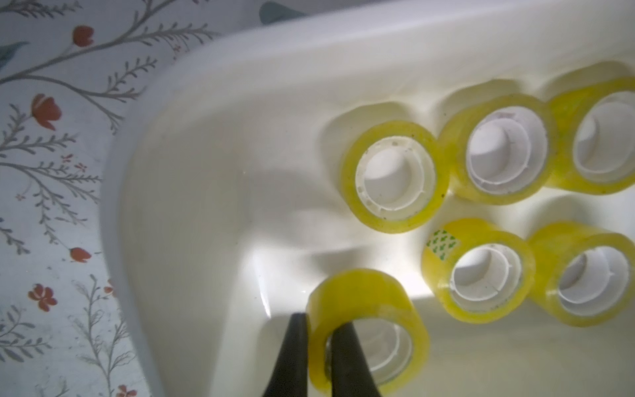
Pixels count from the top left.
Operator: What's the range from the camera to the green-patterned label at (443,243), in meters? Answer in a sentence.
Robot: Seen from the camera, the green-patterned label at (443,243) lies at a depth of 0.115 meters.
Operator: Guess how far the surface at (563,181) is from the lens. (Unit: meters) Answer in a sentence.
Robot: Seen from the camera, the surface at (563,181) lies at a depth of 0.103 meters.
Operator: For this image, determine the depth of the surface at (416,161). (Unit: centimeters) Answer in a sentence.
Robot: Relative to the camera, the surface at (416,161) sits at a depth of 10.8 centimeters.
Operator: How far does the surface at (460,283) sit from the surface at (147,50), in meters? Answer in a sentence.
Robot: The vector from the surface at (147,50) to the surface at (460,283) has a length of 0.202 meters.
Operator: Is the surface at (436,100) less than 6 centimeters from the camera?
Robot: no
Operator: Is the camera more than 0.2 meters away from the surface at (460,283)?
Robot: no
